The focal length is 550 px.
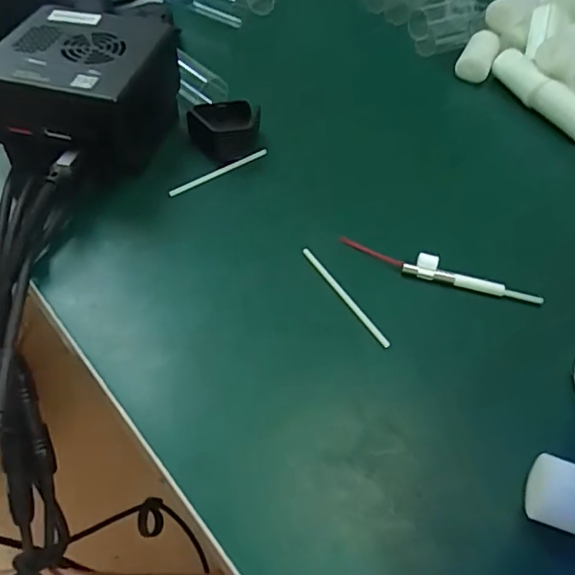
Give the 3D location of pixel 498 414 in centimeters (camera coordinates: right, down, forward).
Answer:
(10.1, 6.1, 26.3)

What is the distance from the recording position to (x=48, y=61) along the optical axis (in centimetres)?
25.2

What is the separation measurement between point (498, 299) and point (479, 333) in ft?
0.065

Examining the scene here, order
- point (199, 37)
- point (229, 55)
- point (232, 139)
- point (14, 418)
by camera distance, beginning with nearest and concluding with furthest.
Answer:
point (14, 418), point (232, 139), point (199, 37), point (229, 55)

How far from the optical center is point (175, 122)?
1.026ft

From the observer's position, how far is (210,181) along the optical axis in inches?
11.04

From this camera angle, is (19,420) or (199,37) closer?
(19,420)

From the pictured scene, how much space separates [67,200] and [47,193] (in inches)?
0.42

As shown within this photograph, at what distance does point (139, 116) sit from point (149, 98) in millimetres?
13

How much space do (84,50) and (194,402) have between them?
0.189 metres

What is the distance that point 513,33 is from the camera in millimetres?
378

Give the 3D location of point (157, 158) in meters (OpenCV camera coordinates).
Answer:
(-0.068, -0.068, 0.287)

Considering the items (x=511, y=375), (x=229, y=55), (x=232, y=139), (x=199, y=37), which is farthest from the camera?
(x=229, y=55)

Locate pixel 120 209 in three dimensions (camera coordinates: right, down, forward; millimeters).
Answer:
(-80, -37, 261)

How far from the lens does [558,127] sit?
32.6 centimetres

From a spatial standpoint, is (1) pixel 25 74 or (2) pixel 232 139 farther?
(2) pixel 232 139

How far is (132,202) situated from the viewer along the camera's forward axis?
0.264 metres

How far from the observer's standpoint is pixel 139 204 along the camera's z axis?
266 millimetres

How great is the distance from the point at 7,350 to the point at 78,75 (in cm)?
12.4

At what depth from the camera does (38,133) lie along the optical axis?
10.01 inches

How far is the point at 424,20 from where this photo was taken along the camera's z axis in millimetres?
380

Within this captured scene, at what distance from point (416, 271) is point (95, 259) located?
0.150 m

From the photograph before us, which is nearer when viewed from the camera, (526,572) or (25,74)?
(526,572)
